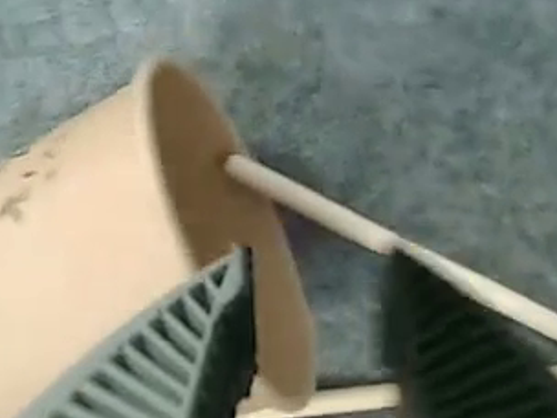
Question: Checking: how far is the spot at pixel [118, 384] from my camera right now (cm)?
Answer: It's about 10.2 centimeters away.

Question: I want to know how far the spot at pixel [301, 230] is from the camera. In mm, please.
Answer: Approximately 205 millimeters.

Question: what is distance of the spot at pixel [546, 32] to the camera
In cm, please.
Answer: The depth is 20.1 centimeters.

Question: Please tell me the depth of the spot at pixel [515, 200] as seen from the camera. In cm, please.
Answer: About 20.1 centimeters from the camera.

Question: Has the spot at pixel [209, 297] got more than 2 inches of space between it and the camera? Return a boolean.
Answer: True

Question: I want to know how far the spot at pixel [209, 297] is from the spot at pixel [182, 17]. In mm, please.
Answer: About 108 millimeters, straight-line.

